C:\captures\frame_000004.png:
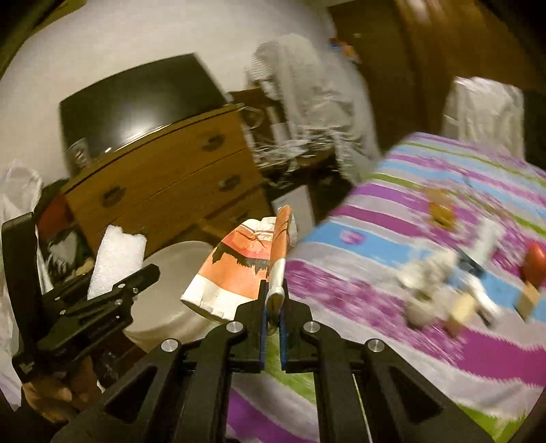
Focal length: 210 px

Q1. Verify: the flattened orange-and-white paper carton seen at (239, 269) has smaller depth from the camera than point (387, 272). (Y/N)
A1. Y

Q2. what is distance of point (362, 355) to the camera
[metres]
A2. 0.064

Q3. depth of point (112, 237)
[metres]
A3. 0.177

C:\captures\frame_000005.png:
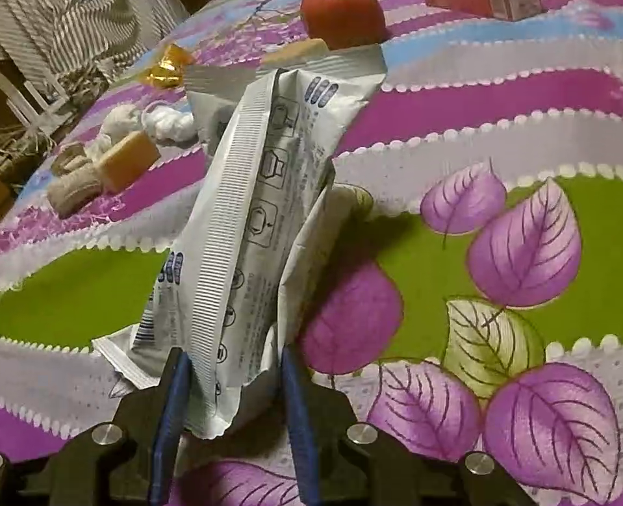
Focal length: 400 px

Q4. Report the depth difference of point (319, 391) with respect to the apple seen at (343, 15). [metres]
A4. -0.206

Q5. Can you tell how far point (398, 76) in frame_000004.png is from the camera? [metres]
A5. 1.551

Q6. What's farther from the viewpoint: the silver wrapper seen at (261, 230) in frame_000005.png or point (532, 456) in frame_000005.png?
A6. silver wrapper seen at (261, 230) in frame_000005.png

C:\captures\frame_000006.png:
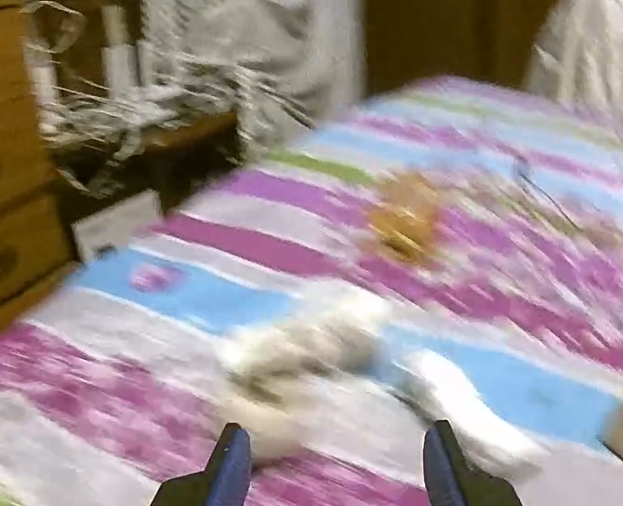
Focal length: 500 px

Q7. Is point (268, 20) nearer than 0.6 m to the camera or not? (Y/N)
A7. N

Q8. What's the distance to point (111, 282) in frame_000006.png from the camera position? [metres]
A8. 0.360

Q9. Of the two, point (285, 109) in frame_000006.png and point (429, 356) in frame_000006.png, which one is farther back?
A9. point (285, 109) in frame_000006.png

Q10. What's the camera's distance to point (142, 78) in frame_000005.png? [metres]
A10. 0.559

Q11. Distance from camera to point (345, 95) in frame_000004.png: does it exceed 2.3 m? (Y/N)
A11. N

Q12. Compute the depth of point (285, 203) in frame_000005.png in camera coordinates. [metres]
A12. 0.117

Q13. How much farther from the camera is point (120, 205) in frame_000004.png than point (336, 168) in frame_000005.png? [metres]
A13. 0.410

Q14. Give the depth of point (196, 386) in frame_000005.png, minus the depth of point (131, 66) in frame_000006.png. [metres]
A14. -1.237

